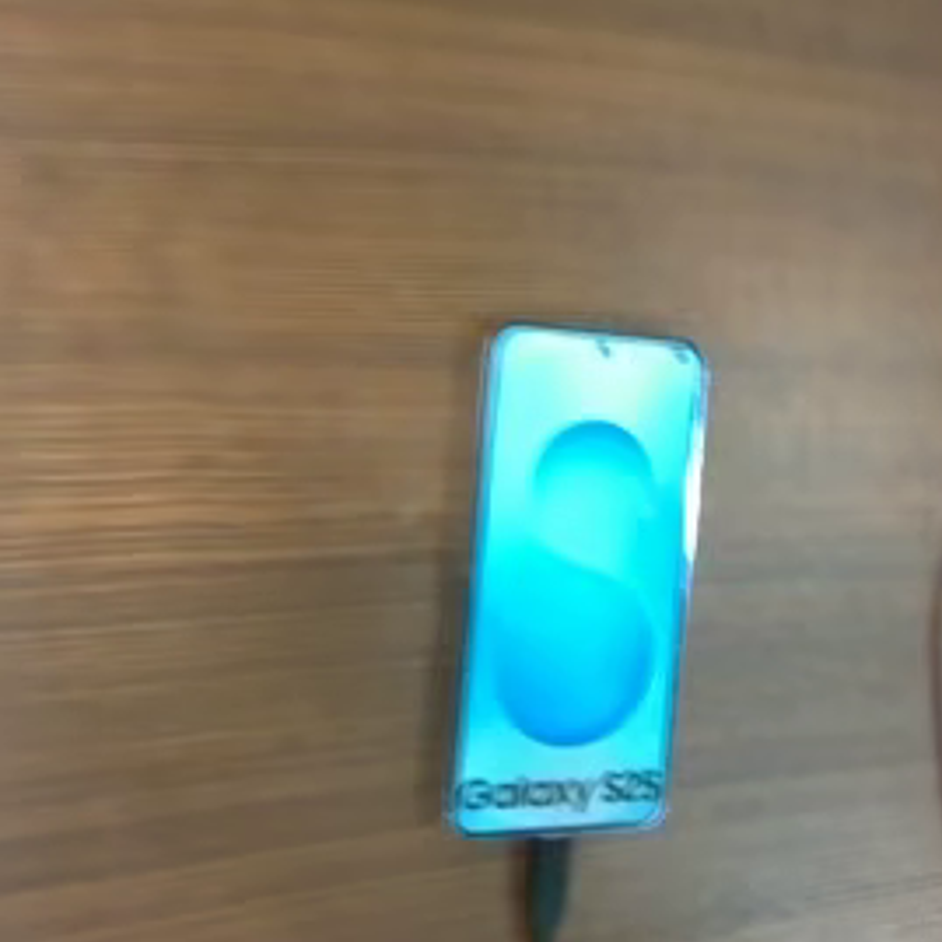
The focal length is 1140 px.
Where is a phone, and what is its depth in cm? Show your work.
Location: (590, 485)
Edge pixels: (558, 832), (601, 333)
Size in pixels = √((601 - 558)² + (832 - 333)²) = 501 px
Physical size ≈ 14.4 cm
Depth = focal length · physical size / size in pixels = 1140 · 14.4 / 501 = 32.8 cm
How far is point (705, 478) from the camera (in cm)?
35.5
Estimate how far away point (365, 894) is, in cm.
31.3
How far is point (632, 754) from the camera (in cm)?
33.5
